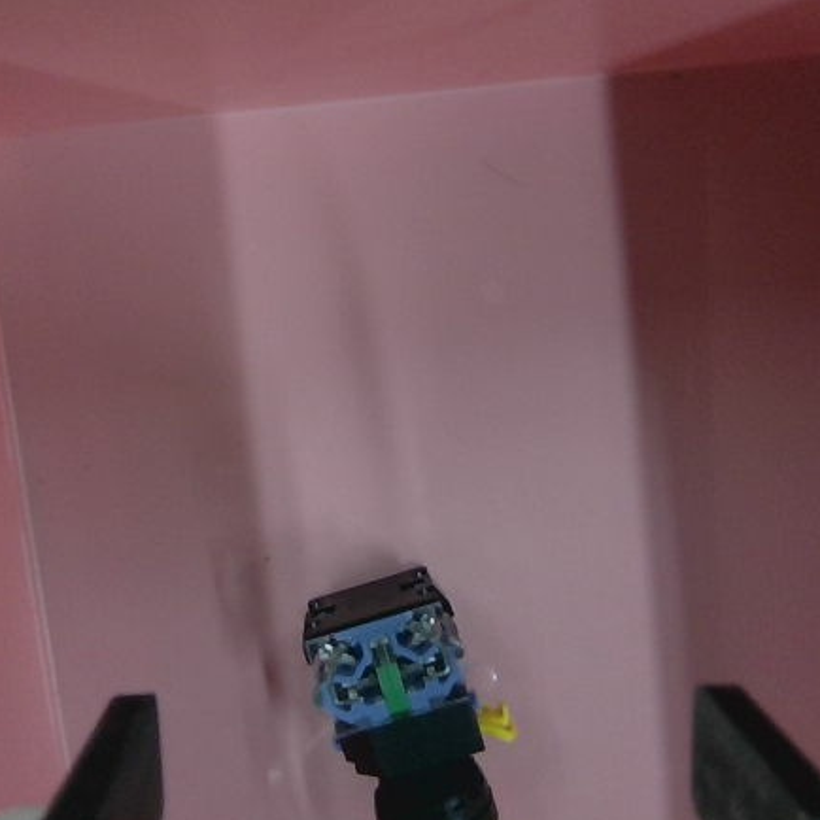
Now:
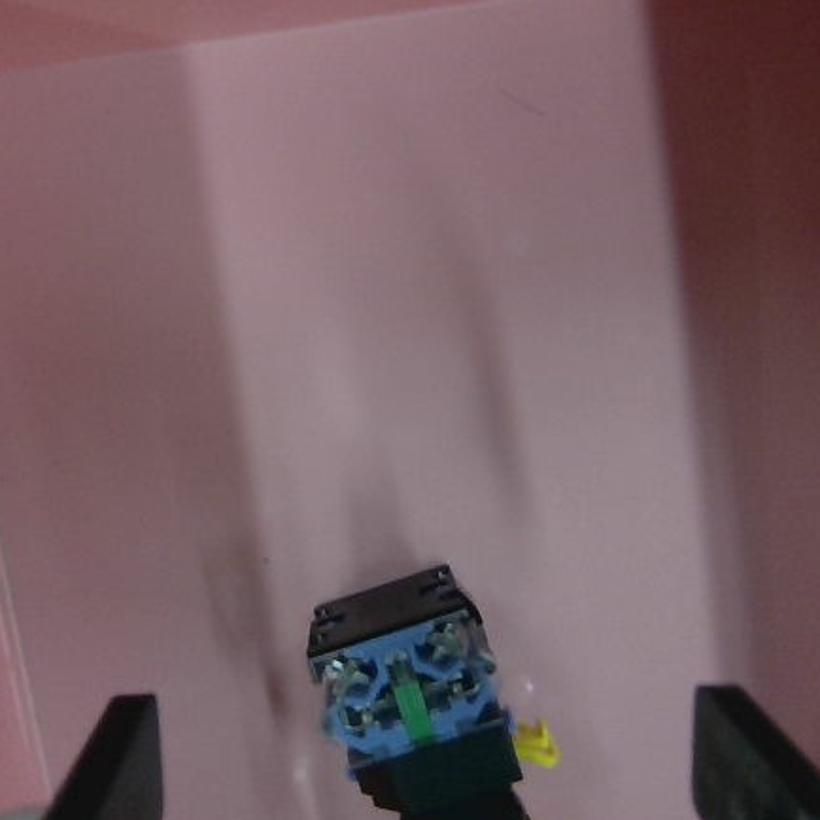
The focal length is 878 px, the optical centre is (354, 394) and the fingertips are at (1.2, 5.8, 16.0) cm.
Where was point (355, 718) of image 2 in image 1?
[342, 693]
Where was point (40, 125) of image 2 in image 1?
[90, 176]
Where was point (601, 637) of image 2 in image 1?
[557, 633]
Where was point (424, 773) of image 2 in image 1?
[400, 743]
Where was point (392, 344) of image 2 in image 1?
[383, 374]
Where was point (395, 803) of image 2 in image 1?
[375, 770]
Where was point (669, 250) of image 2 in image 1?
[623, 302]
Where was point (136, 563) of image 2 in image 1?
[154, 558]
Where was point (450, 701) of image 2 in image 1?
[424, 681]
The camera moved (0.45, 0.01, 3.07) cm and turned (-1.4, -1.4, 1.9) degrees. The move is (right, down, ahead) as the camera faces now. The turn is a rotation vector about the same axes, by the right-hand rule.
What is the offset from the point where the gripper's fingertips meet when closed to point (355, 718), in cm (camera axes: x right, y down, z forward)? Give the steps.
Match in image 1: (342, 693)
Lens distortion: small
With the camera's turn undone = (342, 693) rotated by (1.4, 1.4, -1.9) degrees = (373, 669)
Parallax in y = 669 − 718 = -49 px
Pixels from centre = 669 − 394 = 275 px
Depth = (focal length × move down − pixels from centre × move ahead) ÷ parallax = (878 × 0.01 − 275 × 3.07) ÷ (-49) = (8.78 − 844.25) ÷ (-49) = -835.47 ÷ (-49) = 17.1 cm
Right of the camera = (x − centre x) × depth ÷ focal length = (355 − 354) × 17.1 ÷ 878 = 0.0 cm
Down from the camera = (y − centre y) × depth ÷ focal length = (718 − 394) × 17.1 ÷ 878 = 6.3 cm
Offset = (right, down, depth) − fingertips = (0.0, 6.3, 17.1) − (1.2, 5.8, 16.0) = (-1.2, 0.5, 1.1) cm
If I closed now, would that point be between the fingertips? maybe
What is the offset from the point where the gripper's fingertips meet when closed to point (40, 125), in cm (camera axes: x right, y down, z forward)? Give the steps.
Match in image 1: (90, 176)
Lens distortion: small
With the camera's turn undone = (90, 176) rotated by (1.4, 1.4, -1.9) degrees = (104, 163)
Parallax in x = 104 − 40 = 64 px
Pixels from centre = 104 − 354 = -250 px
Depth = (focal length × move right − pixels from centre × move ahead) ÷ parallax = (878 × 0.45 − (-250) × 3.07) ÷ 64 = (395.1 − (-767.5)) ÷ 64 = 1162.6 ÷ 64 = 18.2 cm
Right of the camera = (x − centre x) × depth ÷ focal length = (40 − 354) × 18.2 ÷ 878 = -6.5 cm
Down from the camera = (y − centre y) × depth ÷ focal length = (125 − 394) × 18.2 ÷ 878 = -5.6 cm
Offset = (right, down, depth) − fingertips = (-6.5, -5.6, 18.2) − (1.2, 5.8, 16.0) = (-7.7, -11.4, 2.2) cm
If I closed now, would that point be between the fingertips? no
